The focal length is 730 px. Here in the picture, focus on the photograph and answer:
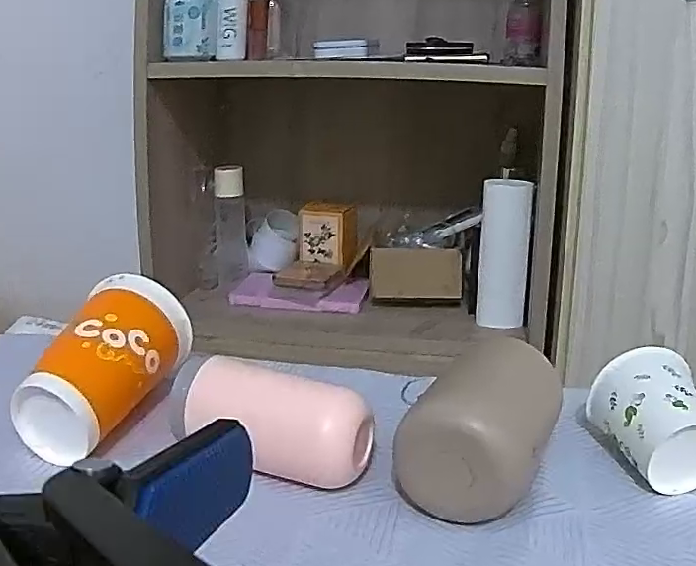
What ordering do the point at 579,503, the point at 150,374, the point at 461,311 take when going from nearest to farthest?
the point at 579,503
the point at 150,374
the point at 461,311

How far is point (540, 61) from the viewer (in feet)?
2.821

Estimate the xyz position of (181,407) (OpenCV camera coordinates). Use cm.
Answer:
(-10.4, 7.5, 44.0)

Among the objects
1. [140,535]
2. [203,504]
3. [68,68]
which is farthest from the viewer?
[68,68]

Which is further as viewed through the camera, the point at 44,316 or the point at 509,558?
the point at 44,316

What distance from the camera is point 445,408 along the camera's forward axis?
0.364 m

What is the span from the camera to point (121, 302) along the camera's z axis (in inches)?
19.09

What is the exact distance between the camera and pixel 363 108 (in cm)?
102.7

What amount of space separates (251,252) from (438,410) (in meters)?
0.690

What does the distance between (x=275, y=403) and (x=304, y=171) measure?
0.705m

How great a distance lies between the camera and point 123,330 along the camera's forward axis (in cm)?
46.3

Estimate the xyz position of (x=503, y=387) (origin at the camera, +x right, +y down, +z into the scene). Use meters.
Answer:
(0.081, 0.056, 0.380)

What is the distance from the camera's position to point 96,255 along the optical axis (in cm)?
127.8

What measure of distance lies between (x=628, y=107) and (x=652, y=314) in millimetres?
212

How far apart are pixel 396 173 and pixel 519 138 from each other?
0.183 m

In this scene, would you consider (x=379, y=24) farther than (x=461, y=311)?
Yes

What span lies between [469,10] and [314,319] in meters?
0.470

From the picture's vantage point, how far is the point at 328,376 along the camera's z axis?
0.551m

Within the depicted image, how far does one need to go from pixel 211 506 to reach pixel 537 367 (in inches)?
12.42

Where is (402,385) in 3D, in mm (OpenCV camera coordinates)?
(39, 75, 535)

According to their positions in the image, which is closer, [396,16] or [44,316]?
[396,16]

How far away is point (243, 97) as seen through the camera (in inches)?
41.38

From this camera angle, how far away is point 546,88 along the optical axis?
71.8 centimetres
